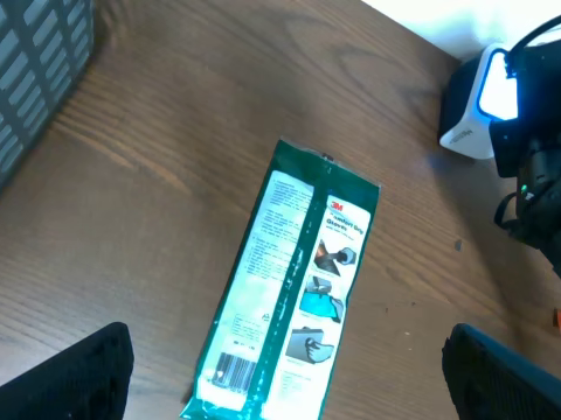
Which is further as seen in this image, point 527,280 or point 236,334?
point 527,280

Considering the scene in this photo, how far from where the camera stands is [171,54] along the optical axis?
16.64 inches

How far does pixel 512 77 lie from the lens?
33.3cm

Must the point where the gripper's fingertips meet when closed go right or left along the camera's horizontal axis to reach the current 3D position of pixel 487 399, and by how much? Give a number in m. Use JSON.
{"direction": "right", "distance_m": 0.043}

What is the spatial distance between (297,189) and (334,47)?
20.8 centimetres

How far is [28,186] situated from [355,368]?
0.377 m

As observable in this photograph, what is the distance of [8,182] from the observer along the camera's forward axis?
346mm

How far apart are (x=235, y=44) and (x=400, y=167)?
0.254 metres

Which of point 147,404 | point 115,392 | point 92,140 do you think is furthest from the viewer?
point 92,140

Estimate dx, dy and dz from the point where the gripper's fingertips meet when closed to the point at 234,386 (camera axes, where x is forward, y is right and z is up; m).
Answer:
(0.263, -0.044, -0.134)

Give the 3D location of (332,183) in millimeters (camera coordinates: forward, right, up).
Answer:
(448, 61, 31)

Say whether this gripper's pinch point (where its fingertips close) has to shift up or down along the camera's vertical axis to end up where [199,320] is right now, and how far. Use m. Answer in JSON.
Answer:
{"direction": "down", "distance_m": 0.075}

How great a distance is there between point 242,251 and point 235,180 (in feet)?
0.258

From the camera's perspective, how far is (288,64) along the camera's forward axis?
46.7cm

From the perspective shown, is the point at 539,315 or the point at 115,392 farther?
the point at 539,315

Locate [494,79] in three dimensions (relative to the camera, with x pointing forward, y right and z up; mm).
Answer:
(463, 266, 162)

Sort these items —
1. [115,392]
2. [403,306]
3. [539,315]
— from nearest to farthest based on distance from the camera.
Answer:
[115,392] → [403,306] → [539,315]

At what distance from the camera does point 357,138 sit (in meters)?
0.476

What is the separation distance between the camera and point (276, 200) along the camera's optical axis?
16.48 inches

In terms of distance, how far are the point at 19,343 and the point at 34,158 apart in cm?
16.7

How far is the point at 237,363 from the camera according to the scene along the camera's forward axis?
363mm

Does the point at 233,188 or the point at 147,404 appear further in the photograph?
the point at 233,188

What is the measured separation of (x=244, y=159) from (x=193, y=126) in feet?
0.215

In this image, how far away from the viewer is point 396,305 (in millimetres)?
444

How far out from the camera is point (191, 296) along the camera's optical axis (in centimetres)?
37.6

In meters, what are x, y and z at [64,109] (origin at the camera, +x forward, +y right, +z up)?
(0.375, -0.213, 0.100)

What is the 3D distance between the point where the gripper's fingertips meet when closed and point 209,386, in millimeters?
297
